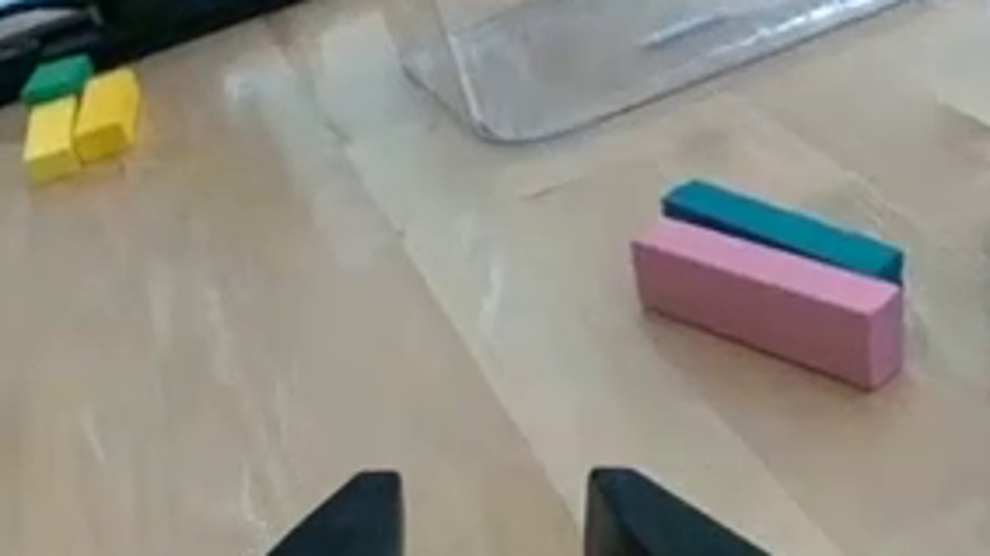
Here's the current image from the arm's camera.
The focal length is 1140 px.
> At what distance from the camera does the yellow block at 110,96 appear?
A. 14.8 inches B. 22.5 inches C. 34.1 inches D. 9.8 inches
B
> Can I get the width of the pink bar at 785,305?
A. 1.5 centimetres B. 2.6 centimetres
B
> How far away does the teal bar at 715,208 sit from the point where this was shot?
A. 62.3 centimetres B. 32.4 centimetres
B
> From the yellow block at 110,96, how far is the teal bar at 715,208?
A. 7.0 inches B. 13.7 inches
B
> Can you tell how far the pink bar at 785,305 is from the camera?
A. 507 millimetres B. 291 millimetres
B
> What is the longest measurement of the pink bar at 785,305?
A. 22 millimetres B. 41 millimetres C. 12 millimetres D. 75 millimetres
D
